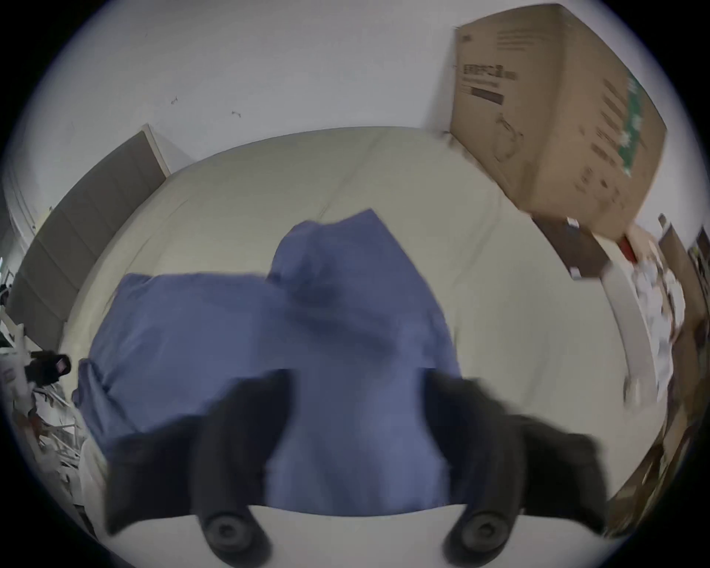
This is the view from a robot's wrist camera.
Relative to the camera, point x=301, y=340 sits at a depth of 20.0cm.
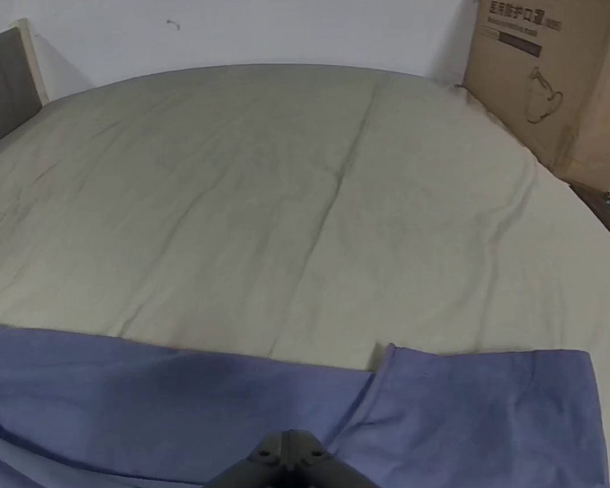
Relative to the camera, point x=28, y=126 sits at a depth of 71.5cm.
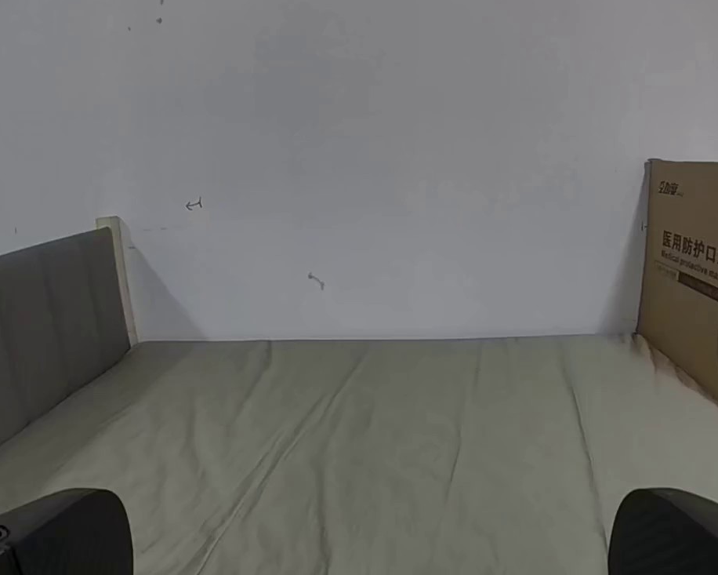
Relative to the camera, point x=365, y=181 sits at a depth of 112.8cm.
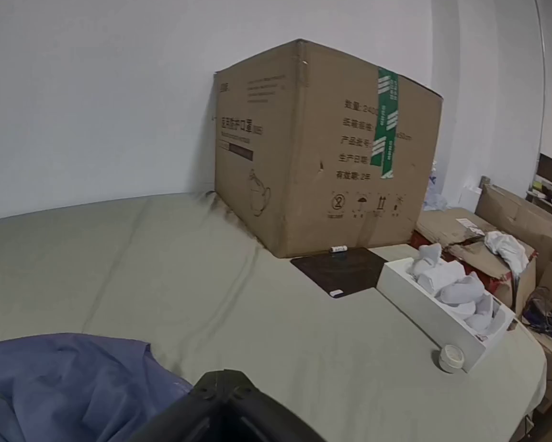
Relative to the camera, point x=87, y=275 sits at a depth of 46.9cm.
